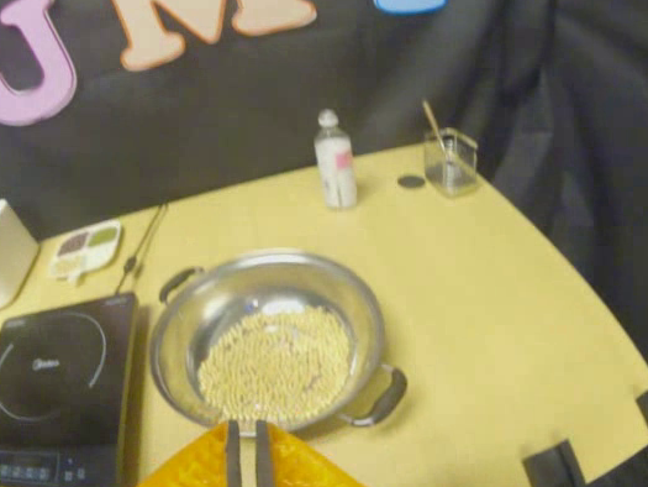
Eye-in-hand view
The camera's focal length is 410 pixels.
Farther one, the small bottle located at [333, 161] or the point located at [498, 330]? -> small bottle
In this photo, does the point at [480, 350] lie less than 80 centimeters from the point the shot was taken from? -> Yes
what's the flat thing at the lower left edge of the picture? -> It's a black induction cooktop.
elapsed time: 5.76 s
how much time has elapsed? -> 5.76 s have elapsed.
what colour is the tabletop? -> The tabletop is yellow.
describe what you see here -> A tabletop with a two-handled metal pan of small pale pieces, a cooktop, a bottle, a clear container with a stick in it and a small divided tray, in front of a dark cloth with colourful letters.
